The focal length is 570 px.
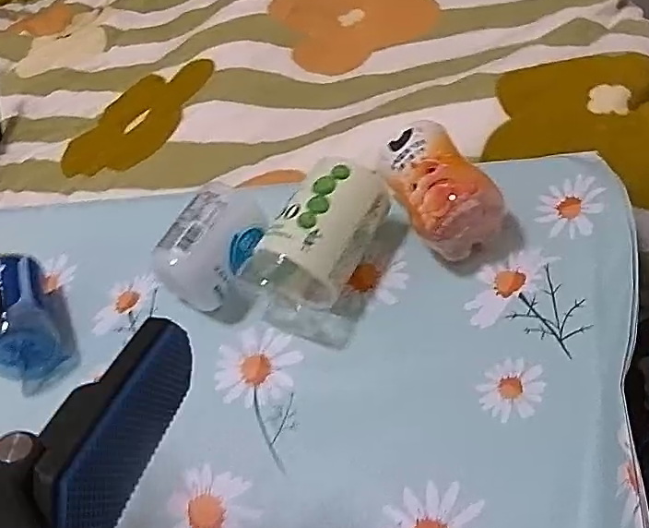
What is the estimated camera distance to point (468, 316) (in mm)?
355

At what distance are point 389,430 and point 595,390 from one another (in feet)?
0.404

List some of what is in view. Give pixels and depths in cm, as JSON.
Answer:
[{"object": "blue cup", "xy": [28, 322], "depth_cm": 38.5}]

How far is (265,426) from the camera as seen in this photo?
1.152 ft

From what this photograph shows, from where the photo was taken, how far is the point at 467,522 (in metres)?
0.284

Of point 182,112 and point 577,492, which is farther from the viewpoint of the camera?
point 182,112

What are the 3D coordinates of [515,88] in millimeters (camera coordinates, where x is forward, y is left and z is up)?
(568, -206, 188)

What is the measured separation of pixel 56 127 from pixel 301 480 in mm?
894

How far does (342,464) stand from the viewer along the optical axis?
1.063 ft

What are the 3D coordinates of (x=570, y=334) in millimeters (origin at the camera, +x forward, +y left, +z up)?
(327, -149, -48)

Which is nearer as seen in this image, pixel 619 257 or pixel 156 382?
pixel 156 382

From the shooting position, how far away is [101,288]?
1.485 ft

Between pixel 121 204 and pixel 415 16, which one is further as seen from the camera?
pixel 415 16

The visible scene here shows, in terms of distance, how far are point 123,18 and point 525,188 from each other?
107.3 centimetres

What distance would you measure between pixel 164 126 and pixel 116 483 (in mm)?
798

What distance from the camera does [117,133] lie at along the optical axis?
0.886 m

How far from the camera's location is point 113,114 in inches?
36.75

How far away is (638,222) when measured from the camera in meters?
0.468
